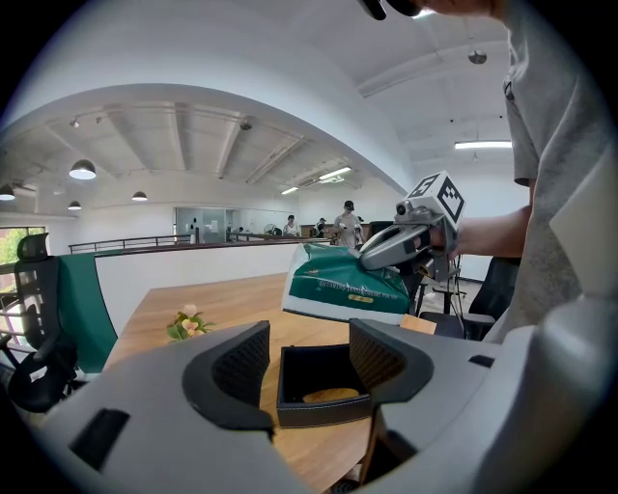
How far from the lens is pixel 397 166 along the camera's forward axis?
260.5cm

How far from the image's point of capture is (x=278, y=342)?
38.9cm

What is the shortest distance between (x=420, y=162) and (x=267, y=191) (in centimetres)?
521.8

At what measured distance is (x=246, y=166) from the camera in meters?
4.642

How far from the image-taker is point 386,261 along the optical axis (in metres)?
0.175

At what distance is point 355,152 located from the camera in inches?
67.50

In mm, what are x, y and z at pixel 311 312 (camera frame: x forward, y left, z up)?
(148, -3, -69)

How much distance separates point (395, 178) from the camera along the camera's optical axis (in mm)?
2525

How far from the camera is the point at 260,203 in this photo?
17.115ft

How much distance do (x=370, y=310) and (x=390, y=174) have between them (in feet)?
10.037

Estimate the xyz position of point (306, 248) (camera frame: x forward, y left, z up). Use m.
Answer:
(0.180, 0.002, 0.000)

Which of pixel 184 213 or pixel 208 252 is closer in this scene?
pixel 208 252

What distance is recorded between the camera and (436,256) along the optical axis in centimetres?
17.5

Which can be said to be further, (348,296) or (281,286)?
(281,286)

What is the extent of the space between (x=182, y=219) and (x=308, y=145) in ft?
16.640

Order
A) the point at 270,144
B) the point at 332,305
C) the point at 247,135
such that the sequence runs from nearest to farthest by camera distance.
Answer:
the point at 332,305 < the point at 247,135 < the point at 270,144

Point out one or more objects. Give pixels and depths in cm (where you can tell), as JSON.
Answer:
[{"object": "pack", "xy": [347, 283], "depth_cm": 15.3}, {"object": "box", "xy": [323, 389]}]

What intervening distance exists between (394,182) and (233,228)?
5044 mm
